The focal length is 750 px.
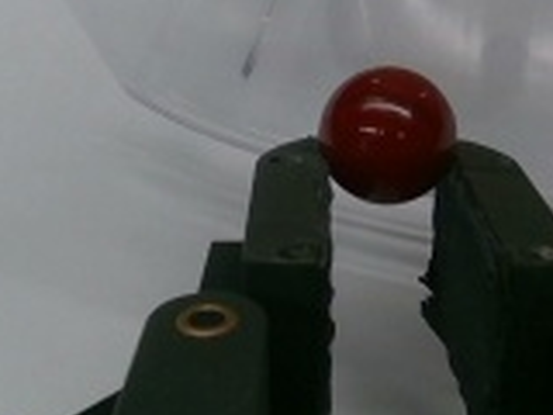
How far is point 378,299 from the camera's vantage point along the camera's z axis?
13.5 cm

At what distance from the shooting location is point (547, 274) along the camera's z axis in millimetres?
72

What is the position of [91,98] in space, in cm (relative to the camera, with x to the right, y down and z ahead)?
(-4.2, -2.5, 17.1)

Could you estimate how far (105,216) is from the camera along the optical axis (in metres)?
0.155

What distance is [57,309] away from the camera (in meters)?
0.147

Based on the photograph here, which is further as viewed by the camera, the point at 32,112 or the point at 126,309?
the point at 32,112

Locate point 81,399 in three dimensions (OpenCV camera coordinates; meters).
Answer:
(-0.034, 0.034, 0.137)

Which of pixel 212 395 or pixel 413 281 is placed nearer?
pixel 212 395

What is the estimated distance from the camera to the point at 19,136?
0.170 meters

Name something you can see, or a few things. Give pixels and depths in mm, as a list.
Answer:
- red ball [385, 133]: 91 mm

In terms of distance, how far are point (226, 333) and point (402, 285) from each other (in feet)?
0.233

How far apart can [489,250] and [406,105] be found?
2.3 cm

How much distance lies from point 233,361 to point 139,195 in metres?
0.095

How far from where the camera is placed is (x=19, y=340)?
0.146m

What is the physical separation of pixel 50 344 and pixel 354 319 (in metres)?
0.057

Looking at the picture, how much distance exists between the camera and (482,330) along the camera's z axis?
80mm

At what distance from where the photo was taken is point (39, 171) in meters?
0.164

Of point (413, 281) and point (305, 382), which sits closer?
point (305, 382)
